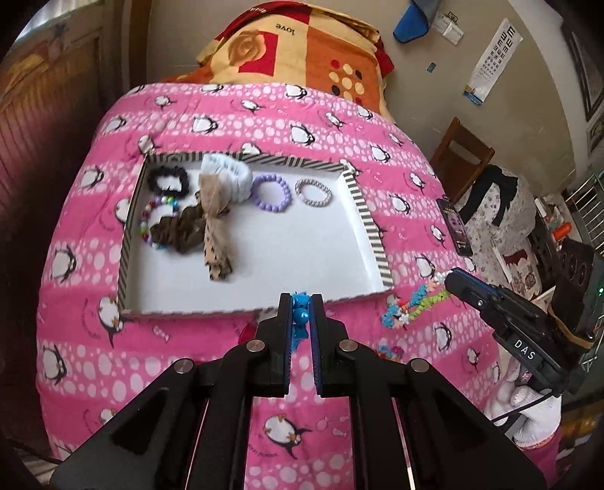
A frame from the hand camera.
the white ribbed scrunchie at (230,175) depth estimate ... 0.278 m.
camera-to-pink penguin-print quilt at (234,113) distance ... 0.395 m.
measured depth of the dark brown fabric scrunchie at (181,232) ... 0.247 m.
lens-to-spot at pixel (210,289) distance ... 0.249 m.
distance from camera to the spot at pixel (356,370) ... 0.064 m.
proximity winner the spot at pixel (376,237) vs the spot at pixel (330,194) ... The spot at pixel (376,237).
